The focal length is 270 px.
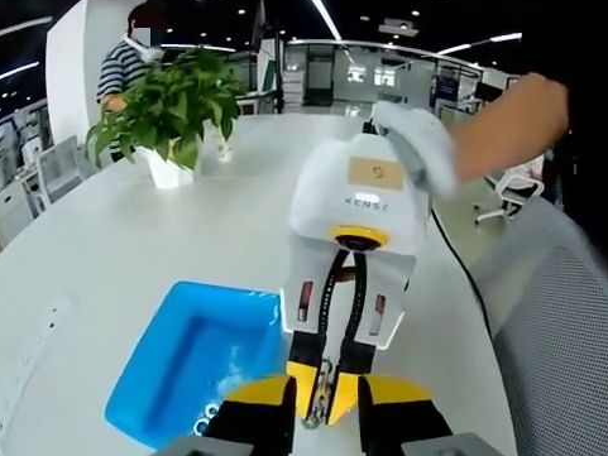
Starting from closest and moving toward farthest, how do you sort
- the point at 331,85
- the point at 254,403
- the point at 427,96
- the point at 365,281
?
the point at 254,403 → the point at 365,281 → the point at 427,96 → the point at 331,85

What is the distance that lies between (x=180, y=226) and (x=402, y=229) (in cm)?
43.9

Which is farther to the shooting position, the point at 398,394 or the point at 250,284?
the point at 250,284

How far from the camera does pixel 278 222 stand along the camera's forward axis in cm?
46.1

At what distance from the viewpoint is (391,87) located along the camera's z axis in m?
5.080

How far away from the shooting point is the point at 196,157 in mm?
534

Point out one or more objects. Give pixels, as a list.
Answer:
- grey mesh chair (585, 356)

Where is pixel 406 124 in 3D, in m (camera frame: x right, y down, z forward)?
(0.049, -0.052, 0.117)

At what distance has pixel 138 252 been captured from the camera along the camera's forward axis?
15.38 inches

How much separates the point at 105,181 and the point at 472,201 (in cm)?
289.5

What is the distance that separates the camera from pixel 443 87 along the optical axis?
181.41 inches

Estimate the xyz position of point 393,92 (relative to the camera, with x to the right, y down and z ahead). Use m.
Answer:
(1.891, -3.029, 5.099)

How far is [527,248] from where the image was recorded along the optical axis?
24.7cm

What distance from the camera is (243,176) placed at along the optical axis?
65.9 centimetres

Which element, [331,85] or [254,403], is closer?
[254,403]

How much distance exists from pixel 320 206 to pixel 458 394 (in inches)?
9.12

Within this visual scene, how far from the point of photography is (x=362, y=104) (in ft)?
17.778

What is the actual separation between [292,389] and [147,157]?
2.197 feet
